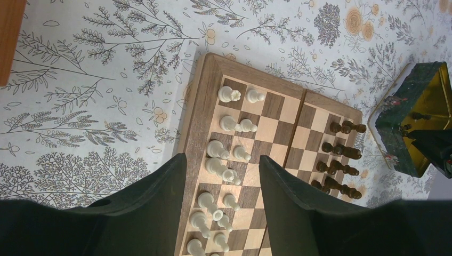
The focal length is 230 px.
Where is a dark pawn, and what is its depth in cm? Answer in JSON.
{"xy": [336, 128], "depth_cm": 34.4}
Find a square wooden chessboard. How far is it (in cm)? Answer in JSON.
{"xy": [292, 117], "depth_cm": 30.8}
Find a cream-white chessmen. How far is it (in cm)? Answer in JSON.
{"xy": [228, 94], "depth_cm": 24.6}
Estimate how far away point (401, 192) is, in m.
0.553
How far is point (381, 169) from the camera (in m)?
0.492
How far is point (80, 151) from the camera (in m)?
0.224
